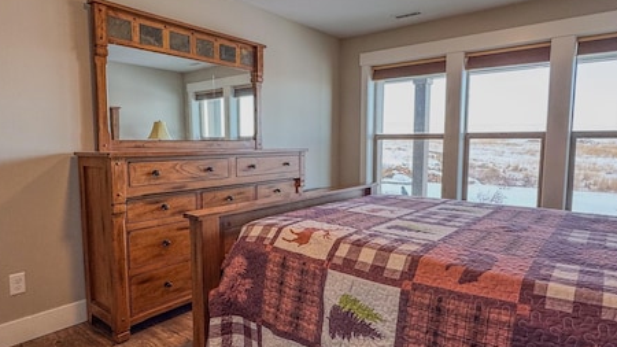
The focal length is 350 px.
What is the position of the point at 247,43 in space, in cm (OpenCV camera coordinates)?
(-53, -113, 297)

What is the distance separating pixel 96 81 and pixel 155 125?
0.44 meters

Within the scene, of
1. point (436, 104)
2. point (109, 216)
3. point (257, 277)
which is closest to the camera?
point (257, 277)

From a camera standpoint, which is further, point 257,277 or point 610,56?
point 610,56

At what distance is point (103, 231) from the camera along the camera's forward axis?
6.55 ft

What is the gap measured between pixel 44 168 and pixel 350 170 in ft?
9.87

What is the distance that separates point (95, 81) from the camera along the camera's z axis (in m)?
2.13

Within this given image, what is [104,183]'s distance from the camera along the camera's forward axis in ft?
6.28

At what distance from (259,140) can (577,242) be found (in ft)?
8.06

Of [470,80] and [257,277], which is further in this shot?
[470,80]

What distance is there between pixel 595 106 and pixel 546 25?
0.79 meters

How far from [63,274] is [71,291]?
0.12 metres

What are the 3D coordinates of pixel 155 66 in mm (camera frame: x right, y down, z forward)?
(-1067, -751, 2412)

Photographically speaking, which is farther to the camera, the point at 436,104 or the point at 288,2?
the point at 436,104

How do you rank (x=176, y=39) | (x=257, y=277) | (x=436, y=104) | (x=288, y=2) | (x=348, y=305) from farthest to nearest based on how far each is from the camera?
1. (x=436, y=104)
2. (x=288, y=2)
3. (x=176, y=39)
4. (x=257, y=277)
5. (x=348, y=305)

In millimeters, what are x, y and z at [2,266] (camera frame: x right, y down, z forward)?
(-1646, 496, 1898)

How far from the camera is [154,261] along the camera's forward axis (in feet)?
6.85

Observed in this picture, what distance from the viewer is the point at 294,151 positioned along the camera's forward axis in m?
2.95

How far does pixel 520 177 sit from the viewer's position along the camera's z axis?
3.28 meters

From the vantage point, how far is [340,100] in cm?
422

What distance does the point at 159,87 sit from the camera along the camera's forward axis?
2.45 m

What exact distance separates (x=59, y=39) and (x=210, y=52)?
0.99 metres

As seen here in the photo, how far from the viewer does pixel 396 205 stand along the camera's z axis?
6.63 feet
